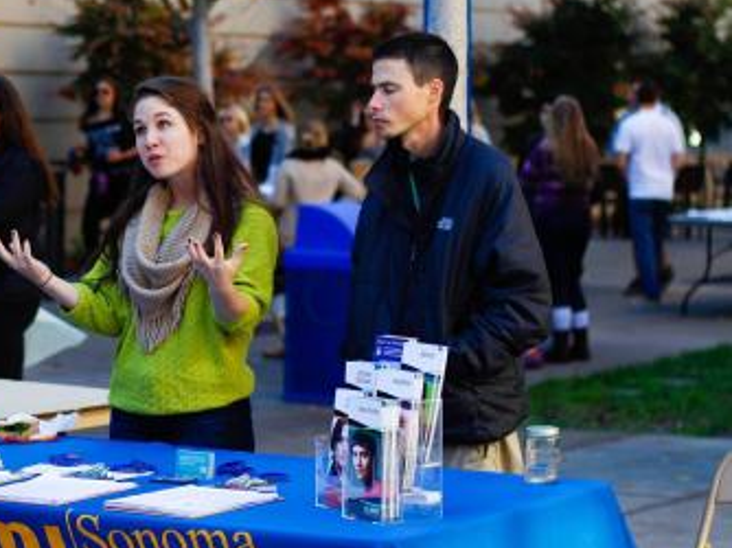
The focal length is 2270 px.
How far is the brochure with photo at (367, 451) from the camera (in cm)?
516.4
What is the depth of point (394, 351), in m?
5.367
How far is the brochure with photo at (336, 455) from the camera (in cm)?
533.0
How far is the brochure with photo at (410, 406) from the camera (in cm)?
519.9
